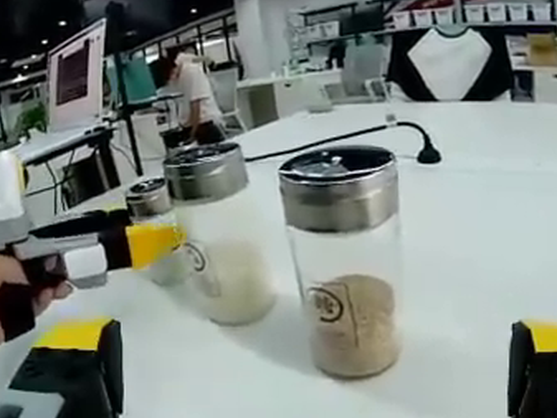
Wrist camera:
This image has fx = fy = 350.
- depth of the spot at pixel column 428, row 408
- approximately 14.6 centimeters
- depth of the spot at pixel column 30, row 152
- approximately 57.2 centimeters
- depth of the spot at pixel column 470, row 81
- approximately 101.0 centimeters
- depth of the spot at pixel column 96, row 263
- approximately 22.3 centimeters
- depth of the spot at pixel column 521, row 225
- approximately 27.0 centimeters
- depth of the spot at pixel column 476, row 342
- approximately 17.5 centimeters
